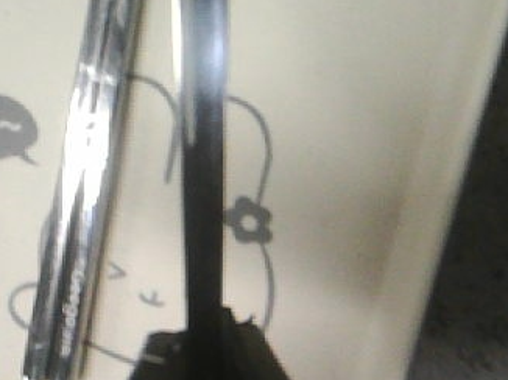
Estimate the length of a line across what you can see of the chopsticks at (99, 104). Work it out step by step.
Real span ≈ 1.4 cm
Opposite edges: (71, 100), (126, 109)
Span in pixels = √((126 − 71)² + (109 − 100)²) = 56 px
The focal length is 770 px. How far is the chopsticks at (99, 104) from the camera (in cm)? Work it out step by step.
Distance from the camera = focal length × real span / span in pixels = 770 × 1.4 / 56 = 19.2 cm
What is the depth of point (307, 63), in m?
0.172
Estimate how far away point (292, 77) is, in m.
0.174
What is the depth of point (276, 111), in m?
0.176
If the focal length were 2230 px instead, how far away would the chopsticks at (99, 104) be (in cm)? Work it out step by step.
Distance from the camera = focal length × real span / span in pixels = 2230 × 1.4 / 56 = 55.8 cm
